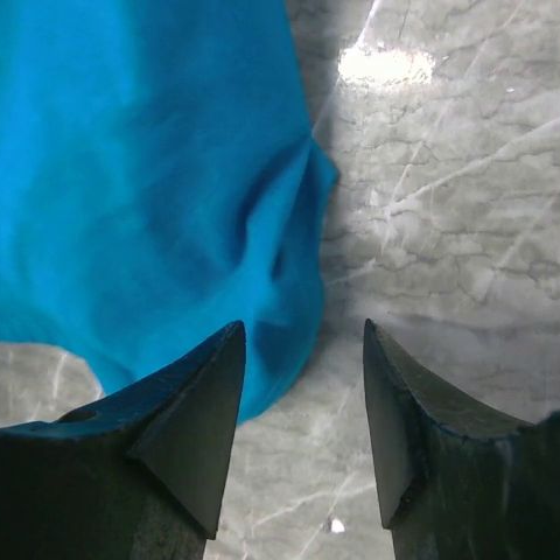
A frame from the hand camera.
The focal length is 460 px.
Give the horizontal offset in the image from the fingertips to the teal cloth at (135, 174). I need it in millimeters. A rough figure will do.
Left: 45 millimeters
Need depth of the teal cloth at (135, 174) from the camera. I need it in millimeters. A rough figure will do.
127 millimeters
